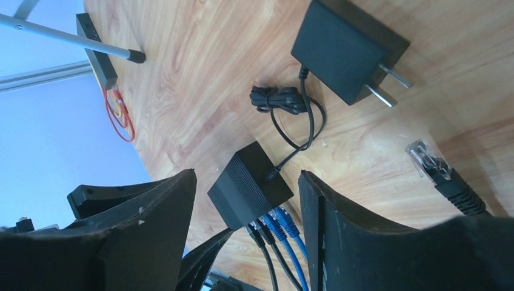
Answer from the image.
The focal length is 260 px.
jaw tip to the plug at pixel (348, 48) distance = 86 mm
